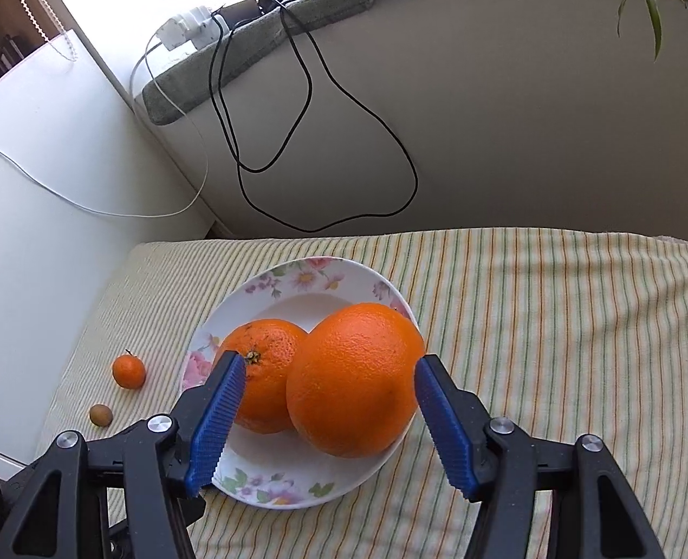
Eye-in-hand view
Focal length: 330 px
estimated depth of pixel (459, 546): 127 millimeters
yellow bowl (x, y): No yellow bowl visible
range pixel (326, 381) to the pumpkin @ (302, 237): Not in this picture
